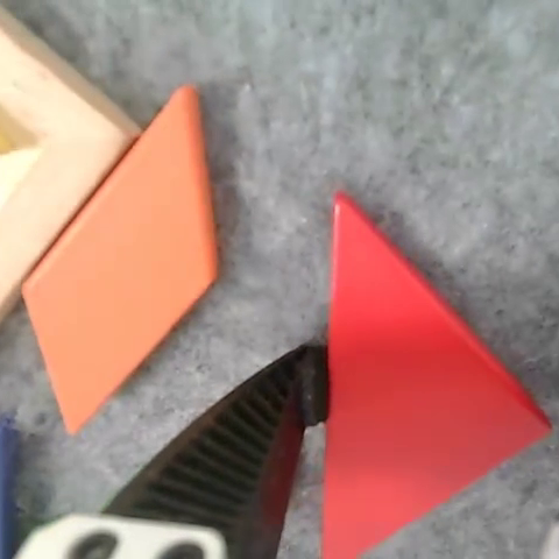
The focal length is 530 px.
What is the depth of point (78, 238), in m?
0.094
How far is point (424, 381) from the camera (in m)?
0.108
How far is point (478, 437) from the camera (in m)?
0.112
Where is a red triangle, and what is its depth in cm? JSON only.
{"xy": [430, 412], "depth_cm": 11.1}
